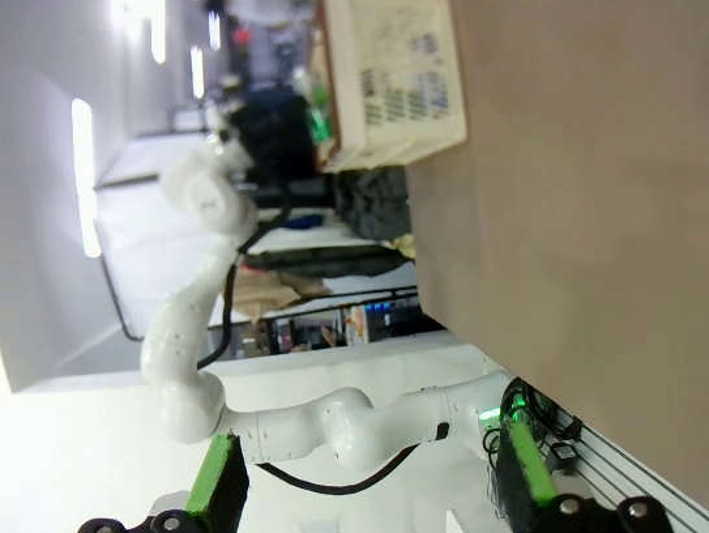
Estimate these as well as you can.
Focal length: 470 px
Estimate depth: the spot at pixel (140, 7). 261.7 centimeters
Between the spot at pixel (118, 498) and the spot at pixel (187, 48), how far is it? 253.3 centimeters
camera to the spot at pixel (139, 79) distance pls 262.2 centimeters
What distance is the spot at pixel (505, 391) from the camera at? 82.5 centimeters
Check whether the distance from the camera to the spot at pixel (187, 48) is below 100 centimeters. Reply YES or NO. NO
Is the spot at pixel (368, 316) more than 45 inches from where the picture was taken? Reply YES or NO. YES
